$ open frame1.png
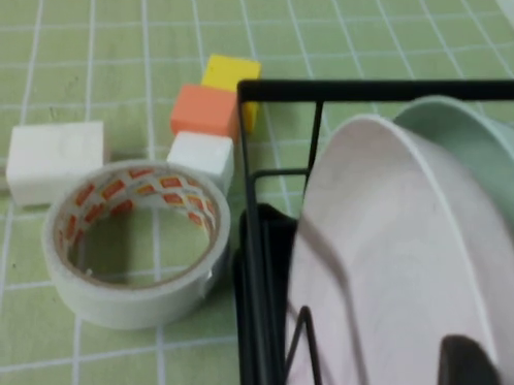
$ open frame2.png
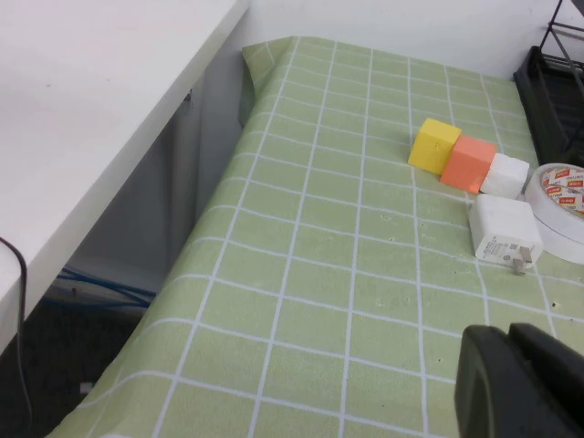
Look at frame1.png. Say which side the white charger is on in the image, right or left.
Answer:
left
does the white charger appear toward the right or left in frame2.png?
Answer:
right
